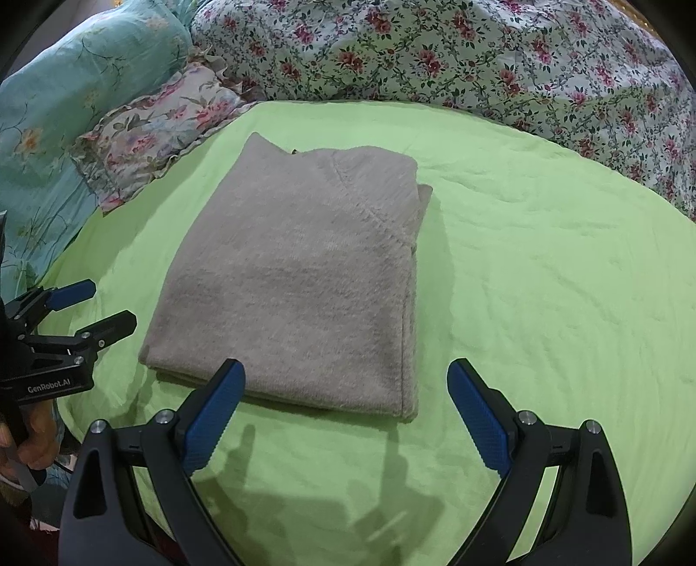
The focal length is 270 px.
> Can you tell me which is farther away, pixel (x=216, y=393) or pixel (x=492, y=265)? Format: JSON
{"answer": "pixel (x=492, y=265)"}
> distance pixel (x=252, y=71) and pixel (x=194, y=154)
In centimeters, please. Format: JSON
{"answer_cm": 25.0}
> Guess how far pixel (x=252, y=71) is from the lens. In centimeters, please. Format: JSON
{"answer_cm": 44.6}
> pixel (x=307, y=219) or pixel (x=270, y=323) nearer to camera
Format: JSON
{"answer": "pixel (x=270, y=323)"}
> depth of pixel (x=194, y=154)
In centimeters, please. Format: JSON
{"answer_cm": 44.4}
> Is the camera more than 9 centimeters away from pixel (x=321, y=372)? Format: JSON
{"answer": true}
> how far between pixel (x=216, y=393) and pixel (x=492, y=265)
In centimeters, please. Format: JSON
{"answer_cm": 24.9}
